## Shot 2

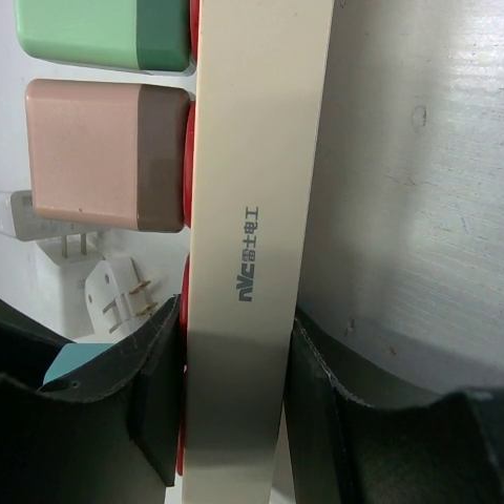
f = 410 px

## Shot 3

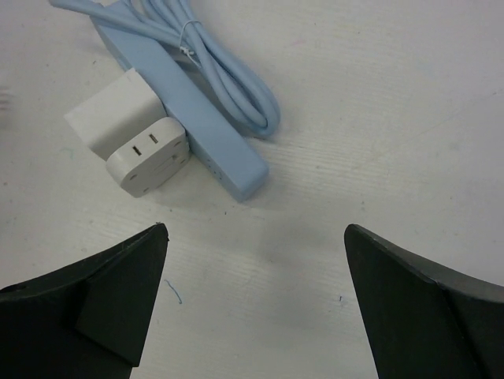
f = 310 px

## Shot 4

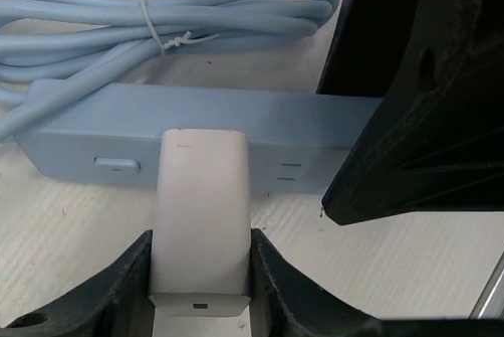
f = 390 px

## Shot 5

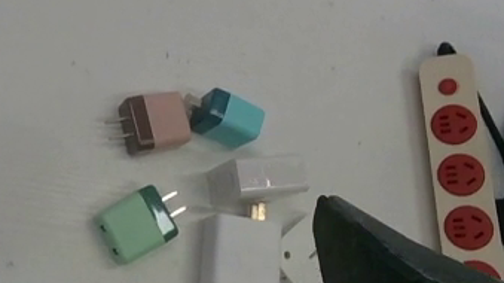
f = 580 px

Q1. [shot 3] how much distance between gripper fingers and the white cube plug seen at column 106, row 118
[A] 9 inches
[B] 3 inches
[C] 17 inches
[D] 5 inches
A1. D

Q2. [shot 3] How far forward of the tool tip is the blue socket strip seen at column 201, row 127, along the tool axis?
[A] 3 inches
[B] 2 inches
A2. A

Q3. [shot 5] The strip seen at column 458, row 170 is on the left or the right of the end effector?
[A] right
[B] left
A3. A

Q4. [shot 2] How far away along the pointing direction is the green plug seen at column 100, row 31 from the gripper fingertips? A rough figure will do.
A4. 1 inch

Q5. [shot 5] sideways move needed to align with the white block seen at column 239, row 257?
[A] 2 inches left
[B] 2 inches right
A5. B

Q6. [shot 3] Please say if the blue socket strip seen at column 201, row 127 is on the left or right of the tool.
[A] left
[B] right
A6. A

